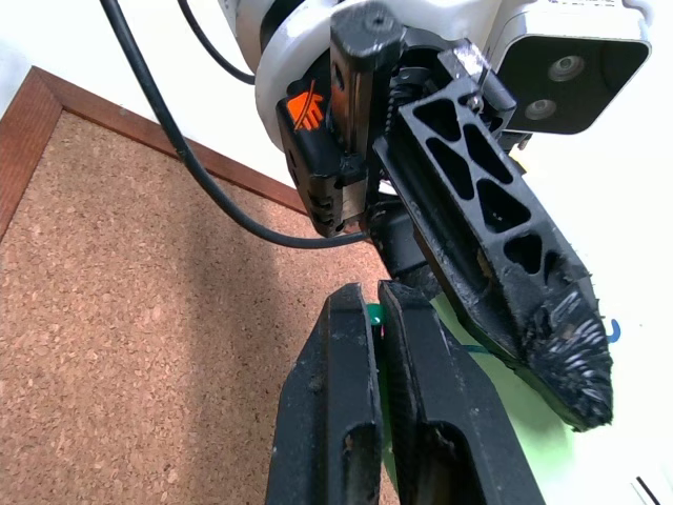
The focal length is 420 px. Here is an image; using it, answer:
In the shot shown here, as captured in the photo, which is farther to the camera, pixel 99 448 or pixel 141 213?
pixel 141 213

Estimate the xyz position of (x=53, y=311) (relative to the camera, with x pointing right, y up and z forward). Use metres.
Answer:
(-0.108, -0.023, 0.160)

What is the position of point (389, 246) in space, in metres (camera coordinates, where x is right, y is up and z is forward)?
(0.018, 0.002, 0.125)

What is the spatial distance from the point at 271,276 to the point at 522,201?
175mm

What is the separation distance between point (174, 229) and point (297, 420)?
0.572 feet

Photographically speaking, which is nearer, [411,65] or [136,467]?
[411,65]

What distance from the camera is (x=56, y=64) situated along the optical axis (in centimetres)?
22.0

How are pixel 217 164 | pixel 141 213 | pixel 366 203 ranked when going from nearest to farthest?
pixel 366 203
pixel 141 213
pixel 217 164

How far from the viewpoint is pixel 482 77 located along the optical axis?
0.103 m

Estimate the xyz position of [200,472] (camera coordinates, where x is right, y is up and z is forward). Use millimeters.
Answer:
(-53, -89, 166)

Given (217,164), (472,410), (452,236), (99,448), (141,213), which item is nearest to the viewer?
(472,410)

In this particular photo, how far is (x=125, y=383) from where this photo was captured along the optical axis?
0.540ft

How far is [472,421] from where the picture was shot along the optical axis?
60 millimetres

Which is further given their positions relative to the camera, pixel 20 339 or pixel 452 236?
pixel 20 339

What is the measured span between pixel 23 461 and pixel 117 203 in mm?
114

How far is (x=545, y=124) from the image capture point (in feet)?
0.441

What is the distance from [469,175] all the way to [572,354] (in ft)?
0.135

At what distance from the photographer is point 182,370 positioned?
0.182 meters

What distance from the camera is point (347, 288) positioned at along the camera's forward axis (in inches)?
3.35

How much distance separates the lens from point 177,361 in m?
0.183

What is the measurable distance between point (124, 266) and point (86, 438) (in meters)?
0.073

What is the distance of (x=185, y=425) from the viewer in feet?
0.563

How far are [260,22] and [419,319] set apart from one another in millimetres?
116
